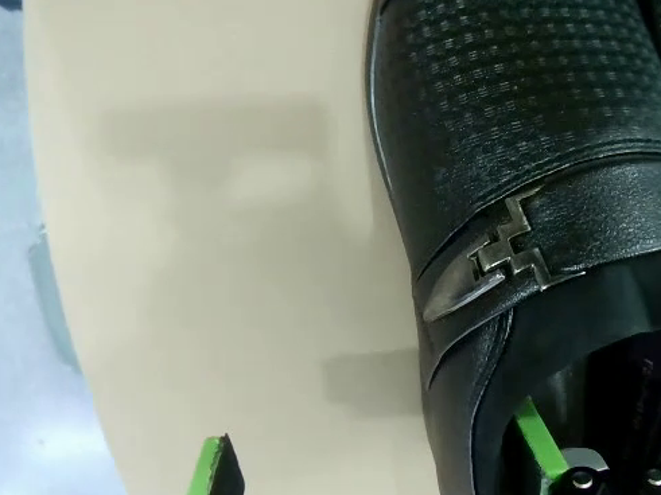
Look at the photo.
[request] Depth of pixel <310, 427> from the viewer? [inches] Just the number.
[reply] 7.7
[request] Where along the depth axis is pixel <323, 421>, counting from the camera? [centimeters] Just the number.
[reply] 19.4
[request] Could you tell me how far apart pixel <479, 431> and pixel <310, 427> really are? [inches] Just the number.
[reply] 4.0
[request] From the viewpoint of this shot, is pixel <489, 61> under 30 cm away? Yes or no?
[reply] yes
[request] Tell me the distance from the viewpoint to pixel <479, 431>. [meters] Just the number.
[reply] 0.109
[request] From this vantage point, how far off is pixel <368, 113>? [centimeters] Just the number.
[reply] 16.4
